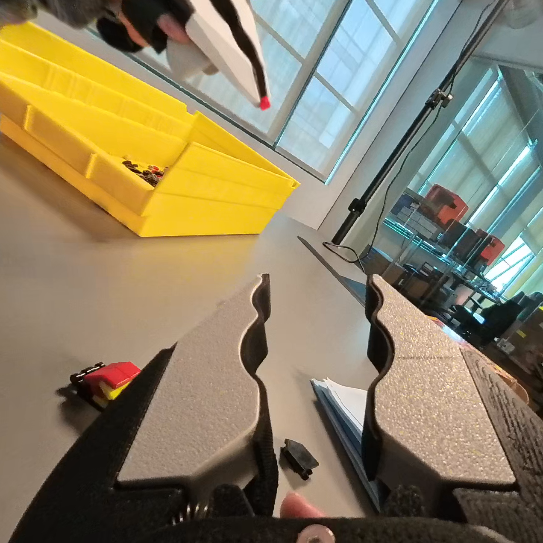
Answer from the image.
The distance from the camera to the bin at (139,182) is 0.32 meters.
From the lens, the surface at (449,247) is about 4.20 meters away.
Ranking the surface at (359,213) and the surface at (139,459) by depth, the farther comes out as the surface at (359,213).
Depth-wise, the surface at (383,112) exceeds the surface at (300,311) by 3.06 meters.
Taking depth into account, the surface at (482,176) and the bin at (139,182) are 5.62 meters apart.
The camera's distance to the surface at (482,176) is greater than its distance to the surface at (317,101) by 1.54 meters.
Taking depth into account, the surface at (383,112) and the surface at (359,213) are 3.06 meters apart.
